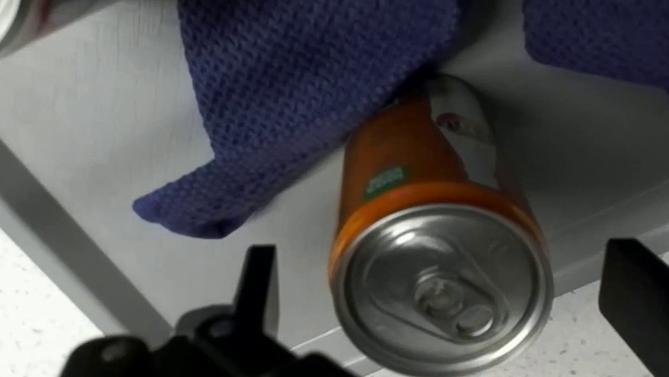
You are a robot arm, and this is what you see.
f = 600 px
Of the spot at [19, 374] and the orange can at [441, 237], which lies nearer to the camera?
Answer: The orange can at [441, 237].
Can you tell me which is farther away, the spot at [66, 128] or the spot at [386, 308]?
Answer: The spot at [66, 128].
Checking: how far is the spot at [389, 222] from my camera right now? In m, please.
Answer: 0.145 meters.
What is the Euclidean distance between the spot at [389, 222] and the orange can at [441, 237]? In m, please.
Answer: 0.013 meters.
